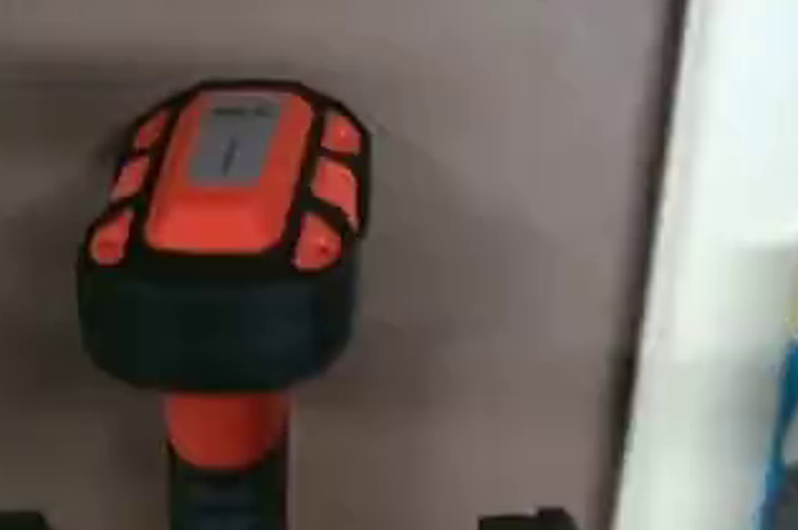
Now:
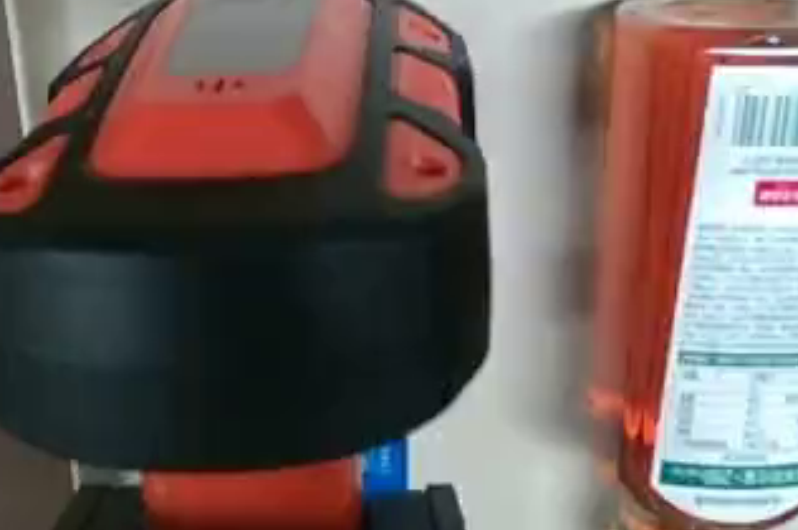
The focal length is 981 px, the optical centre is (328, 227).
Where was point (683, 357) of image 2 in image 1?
out of view
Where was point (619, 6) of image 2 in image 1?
out of view
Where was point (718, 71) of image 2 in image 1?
out of view
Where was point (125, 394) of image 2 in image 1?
on the gripper
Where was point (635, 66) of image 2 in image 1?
out of view
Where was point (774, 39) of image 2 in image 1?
out of view
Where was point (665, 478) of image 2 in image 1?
out of view
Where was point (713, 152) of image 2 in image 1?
out of view
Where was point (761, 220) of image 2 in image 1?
out of view
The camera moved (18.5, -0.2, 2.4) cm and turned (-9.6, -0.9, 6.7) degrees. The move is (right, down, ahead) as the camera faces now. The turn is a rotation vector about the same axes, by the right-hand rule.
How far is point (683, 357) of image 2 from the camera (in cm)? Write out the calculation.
Same point in image 1: out of view, so can't triangulate
Depth ≈ 23.2 cm
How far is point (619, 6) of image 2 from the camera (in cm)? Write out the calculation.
Same point in image 1: out of view, so can't triangulate
Depth ≈ 25.5 cm
